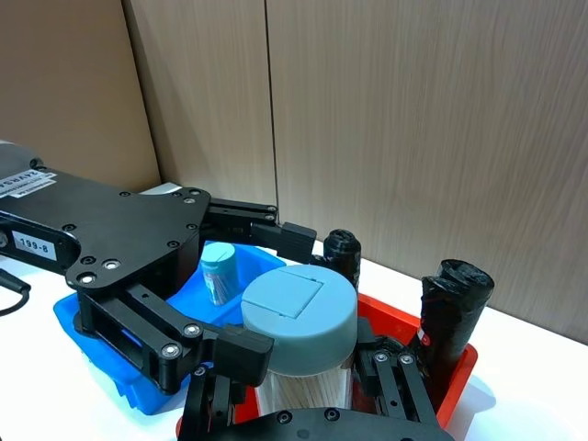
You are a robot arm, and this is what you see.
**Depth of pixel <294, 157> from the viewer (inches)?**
Maybe 25 inches.

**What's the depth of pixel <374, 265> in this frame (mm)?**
Depth: 608 millimetres.

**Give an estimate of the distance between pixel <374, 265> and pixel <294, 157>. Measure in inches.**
Best guess: 9 inches.

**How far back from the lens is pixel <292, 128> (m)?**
The depth is 0.61 metres.

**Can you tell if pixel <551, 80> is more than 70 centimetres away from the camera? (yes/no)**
no

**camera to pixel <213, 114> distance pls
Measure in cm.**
Roughly 73 centimetres from the viewpoint.

